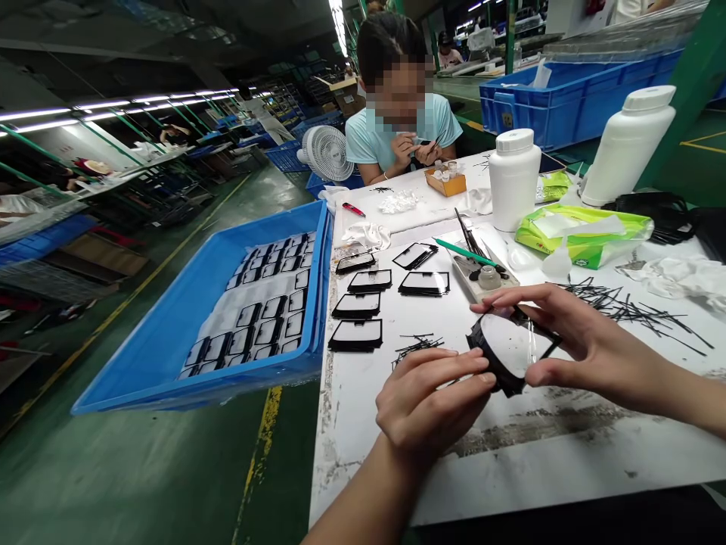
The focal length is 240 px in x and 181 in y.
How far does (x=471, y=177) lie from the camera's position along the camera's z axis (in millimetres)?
518

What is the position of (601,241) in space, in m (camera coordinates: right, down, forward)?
(0.295, -0.051, 0.241)

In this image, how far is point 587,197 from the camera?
344 millimetres

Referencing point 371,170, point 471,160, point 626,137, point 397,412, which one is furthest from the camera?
point 371,170

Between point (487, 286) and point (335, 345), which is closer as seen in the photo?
point (487, 286)

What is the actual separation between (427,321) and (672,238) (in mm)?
373

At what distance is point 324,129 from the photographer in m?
1.205

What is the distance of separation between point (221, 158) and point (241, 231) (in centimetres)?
513.8

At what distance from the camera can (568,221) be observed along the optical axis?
28.3 centimetres

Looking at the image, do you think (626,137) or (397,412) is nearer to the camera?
(397,412)

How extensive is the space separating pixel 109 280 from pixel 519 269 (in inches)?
152.09

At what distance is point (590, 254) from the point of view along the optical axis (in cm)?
26.1

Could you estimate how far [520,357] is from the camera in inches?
9.66

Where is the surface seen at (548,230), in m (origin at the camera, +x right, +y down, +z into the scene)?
(0.263, -0.079, 0.293)

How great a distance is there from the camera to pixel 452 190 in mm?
545

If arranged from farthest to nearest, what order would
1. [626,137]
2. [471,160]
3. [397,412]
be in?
[471,160]
[626,137]
[397,412]

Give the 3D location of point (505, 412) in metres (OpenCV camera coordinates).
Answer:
(0.143, 0.187, 0.216)

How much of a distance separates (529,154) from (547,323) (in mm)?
288

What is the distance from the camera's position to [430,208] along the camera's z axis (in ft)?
1.819

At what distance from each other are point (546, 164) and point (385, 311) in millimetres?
723

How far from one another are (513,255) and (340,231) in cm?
42.4

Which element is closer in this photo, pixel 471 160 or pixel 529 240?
pixel 529 240

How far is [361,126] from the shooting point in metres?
0.804
